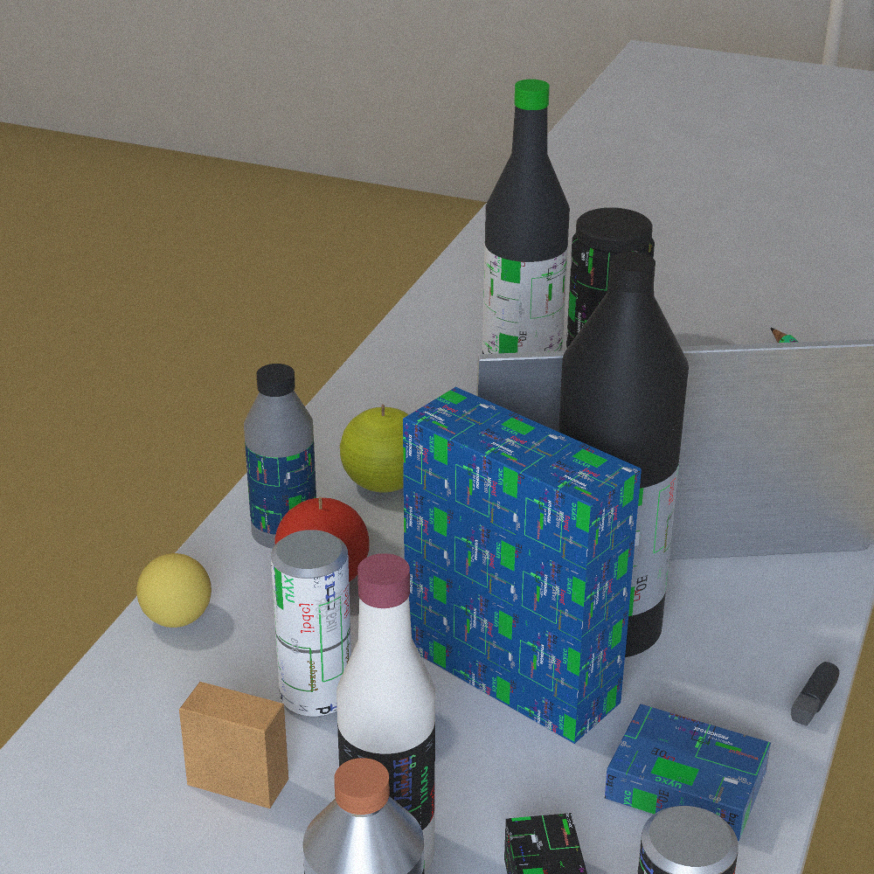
- Camera distance of the box @ (x=687, y=766)?
Options: 2.246 m | 0.515 m | 1.075 m
- 1.075 m
- The surface at (x=844, y=150) is how far from the camera?
Options: 9.156 m | 2.043 m | 4.325 m
- 2.043 m
- Guess how far the surface at (x=656, y=593) is from the lens.
Options: 0.684 m | 1.197 m
- 1.197 m
